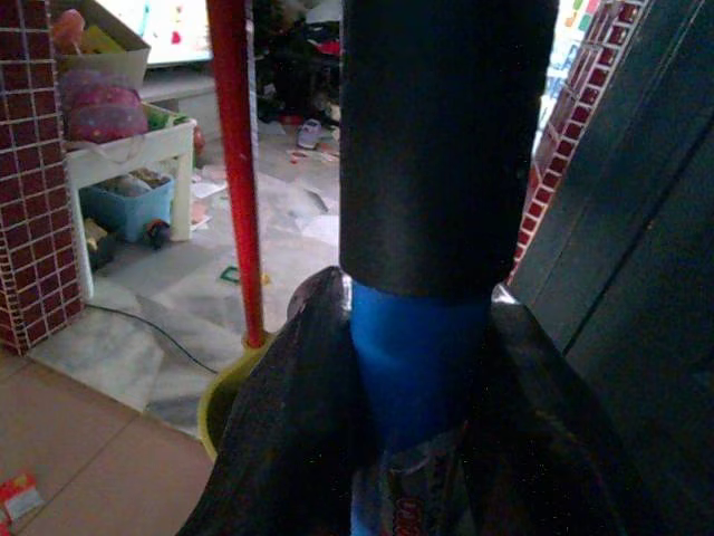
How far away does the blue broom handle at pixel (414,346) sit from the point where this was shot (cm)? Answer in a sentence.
The blue broom handle at pixel (414,346) appears at a camera distance of 6.1 centimeters.
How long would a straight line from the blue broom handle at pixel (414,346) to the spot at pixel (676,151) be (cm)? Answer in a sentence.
A string stretched from the blue broom handle at pixel (414,346) to the spot at pixel (676,151) would measure 49.9 centimeters.
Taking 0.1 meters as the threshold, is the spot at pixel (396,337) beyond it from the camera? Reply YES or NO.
NO
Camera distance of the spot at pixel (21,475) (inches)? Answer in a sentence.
The distance from the camera to the spot at pixel (21,475) is 30.0 inches.
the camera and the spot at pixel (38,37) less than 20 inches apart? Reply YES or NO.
NO
